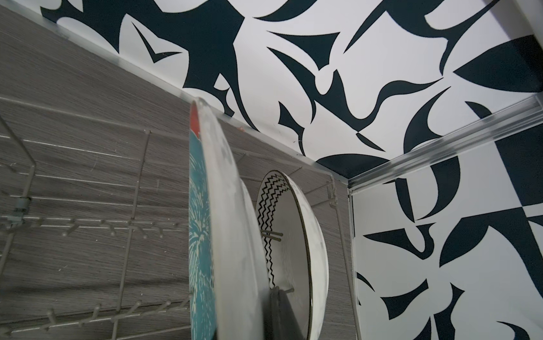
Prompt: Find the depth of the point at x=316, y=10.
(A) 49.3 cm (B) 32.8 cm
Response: B

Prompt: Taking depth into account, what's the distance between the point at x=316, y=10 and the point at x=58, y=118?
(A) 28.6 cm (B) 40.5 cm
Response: B

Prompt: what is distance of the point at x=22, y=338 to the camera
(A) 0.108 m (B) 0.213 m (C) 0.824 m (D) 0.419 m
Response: B

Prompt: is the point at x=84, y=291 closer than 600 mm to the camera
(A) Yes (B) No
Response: A

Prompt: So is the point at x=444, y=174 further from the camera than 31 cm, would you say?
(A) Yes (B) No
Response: A

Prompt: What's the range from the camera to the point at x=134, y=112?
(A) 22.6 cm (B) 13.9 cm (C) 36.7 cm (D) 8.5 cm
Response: C

